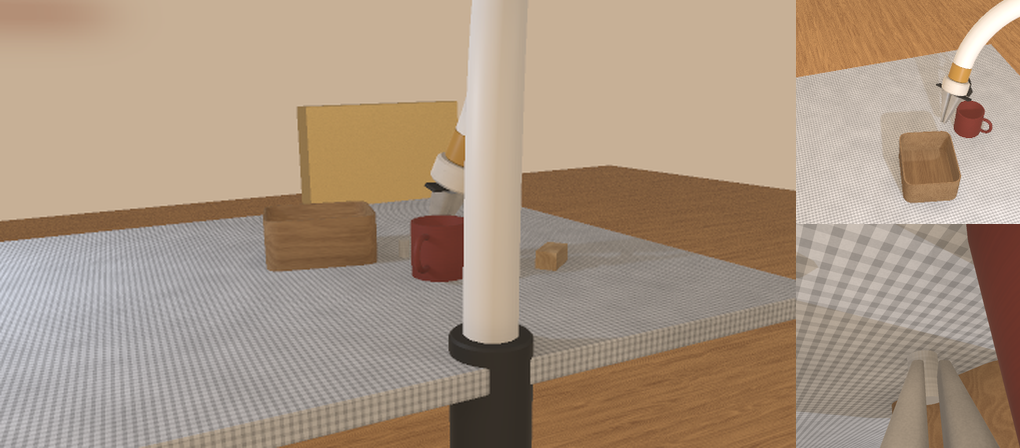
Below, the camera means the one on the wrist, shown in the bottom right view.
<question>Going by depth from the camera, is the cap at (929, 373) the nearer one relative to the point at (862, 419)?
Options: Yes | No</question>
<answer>Yes</answer>
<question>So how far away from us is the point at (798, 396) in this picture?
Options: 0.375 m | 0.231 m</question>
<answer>0.231 m</answer>
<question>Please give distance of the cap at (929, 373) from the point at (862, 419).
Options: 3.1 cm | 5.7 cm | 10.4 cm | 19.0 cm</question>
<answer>19.0 cm</answer>
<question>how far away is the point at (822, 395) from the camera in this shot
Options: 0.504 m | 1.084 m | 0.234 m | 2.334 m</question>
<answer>0.234 m</answer>
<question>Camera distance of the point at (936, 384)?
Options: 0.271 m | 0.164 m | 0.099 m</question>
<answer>0.164 m</answer>
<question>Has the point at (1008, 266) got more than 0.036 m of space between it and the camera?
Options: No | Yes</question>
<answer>Yes</answer>
